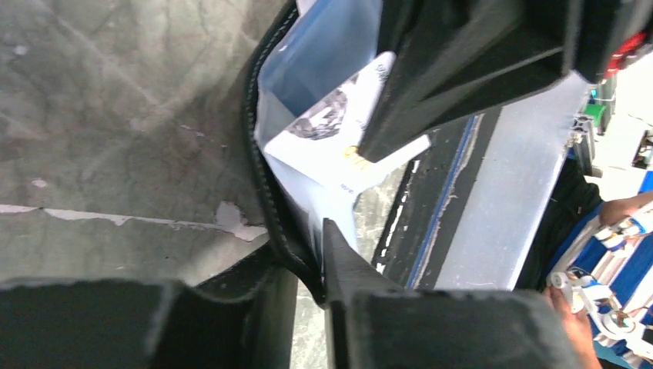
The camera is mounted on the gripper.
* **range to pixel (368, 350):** 3.1 cm
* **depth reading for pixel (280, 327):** 8.6 cm
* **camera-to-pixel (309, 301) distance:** 20.7 cm
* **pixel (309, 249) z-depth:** 11.9 cm
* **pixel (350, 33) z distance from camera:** 14.6 cm
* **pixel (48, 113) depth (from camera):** 9.3 cm
